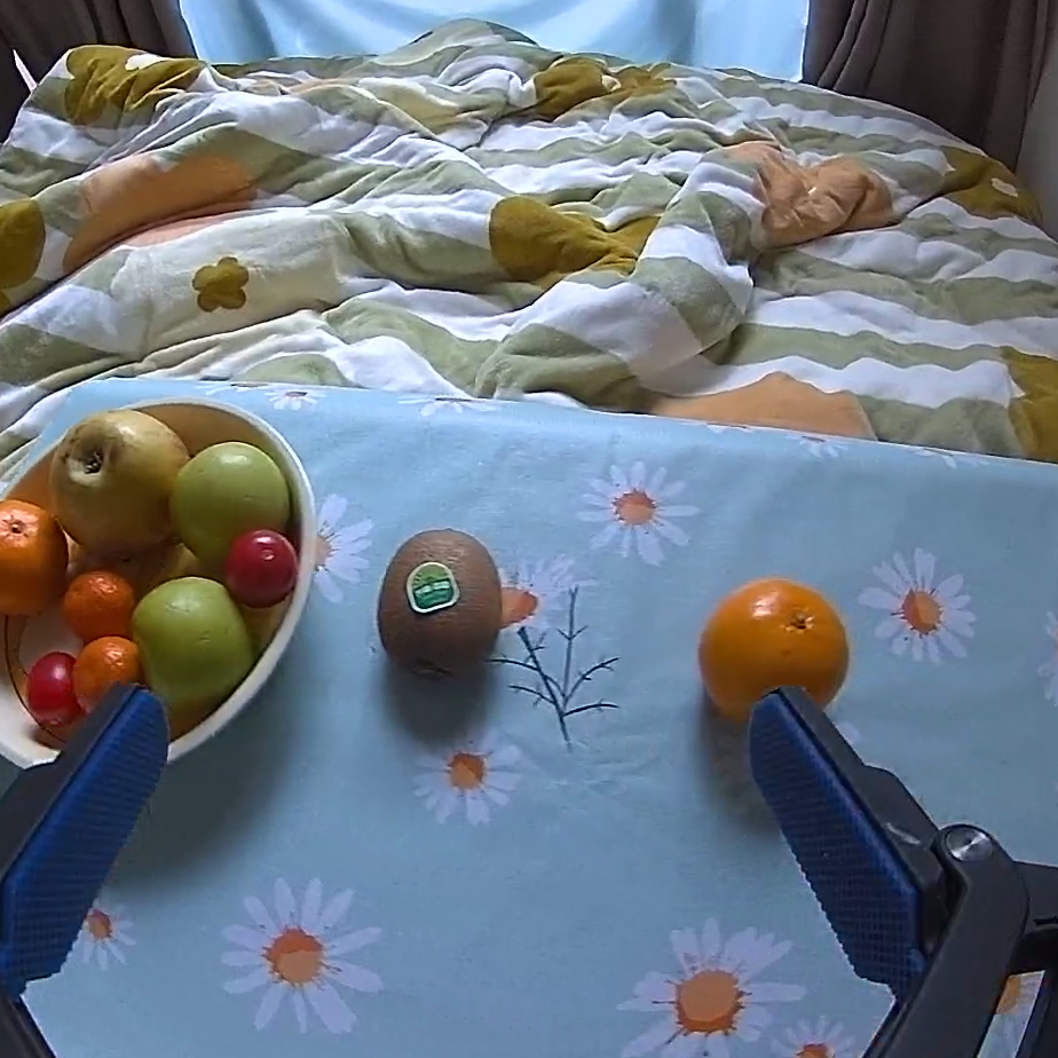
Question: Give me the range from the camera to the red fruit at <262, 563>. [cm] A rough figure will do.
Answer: 26 centimeters

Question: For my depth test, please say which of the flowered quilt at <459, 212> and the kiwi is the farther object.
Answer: The flowered quilt

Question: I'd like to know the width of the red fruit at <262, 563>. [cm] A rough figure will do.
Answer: 3 centimeters

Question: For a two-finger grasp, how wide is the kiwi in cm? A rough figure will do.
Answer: 5 centimeters

